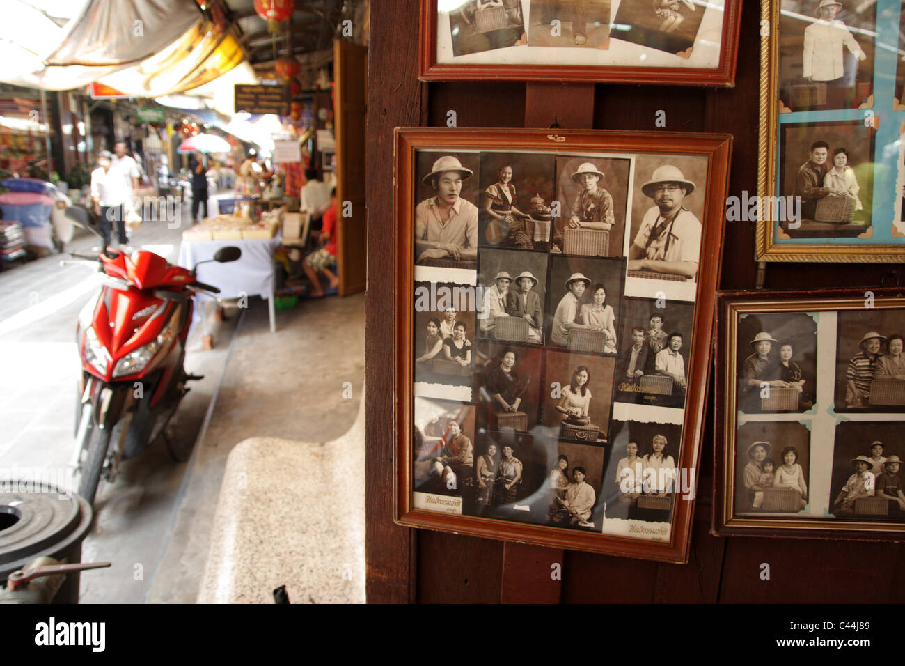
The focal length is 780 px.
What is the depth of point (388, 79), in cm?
152.0
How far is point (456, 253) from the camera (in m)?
1.516
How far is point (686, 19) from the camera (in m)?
1.391
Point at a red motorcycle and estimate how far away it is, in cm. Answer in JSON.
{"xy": [133, 360], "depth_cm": 334.4}
